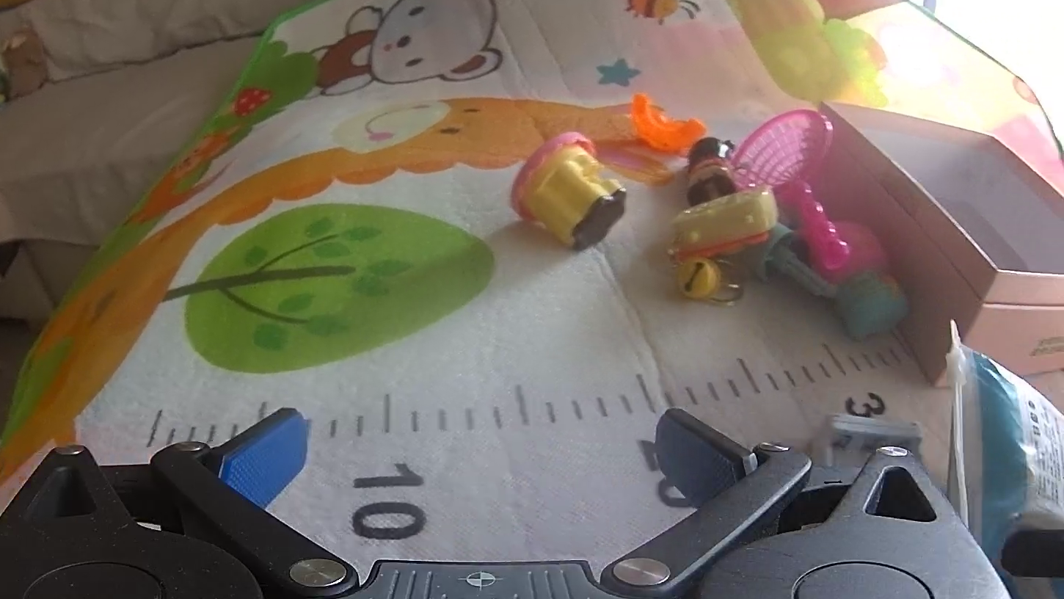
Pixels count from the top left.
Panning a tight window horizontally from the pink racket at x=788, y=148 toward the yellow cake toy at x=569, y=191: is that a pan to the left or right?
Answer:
left
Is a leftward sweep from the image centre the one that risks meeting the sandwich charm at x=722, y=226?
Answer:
no
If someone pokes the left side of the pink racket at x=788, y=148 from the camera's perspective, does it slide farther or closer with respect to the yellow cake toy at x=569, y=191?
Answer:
farther
